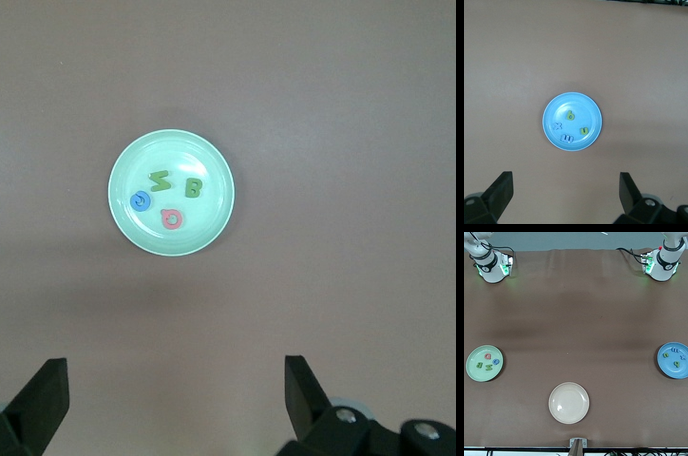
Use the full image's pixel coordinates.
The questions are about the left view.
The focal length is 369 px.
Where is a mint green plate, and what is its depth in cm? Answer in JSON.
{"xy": [122, 161], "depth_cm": 57.4}
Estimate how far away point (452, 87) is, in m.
0.57
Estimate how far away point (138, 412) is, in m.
0.65
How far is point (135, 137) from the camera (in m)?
0.59
